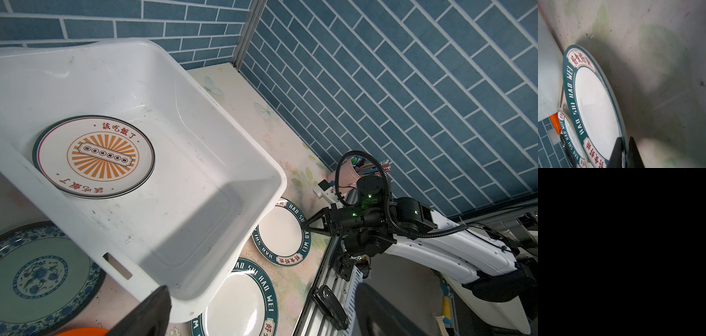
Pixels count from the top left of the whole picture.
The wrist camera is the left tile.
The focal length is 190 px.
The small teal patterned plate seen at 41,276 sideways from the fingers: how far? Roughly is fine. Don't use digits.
Left thirty-two centimetres

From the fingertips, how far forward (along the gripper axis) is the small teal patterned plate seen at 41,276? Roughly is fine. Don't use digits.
Thirteen centimetres

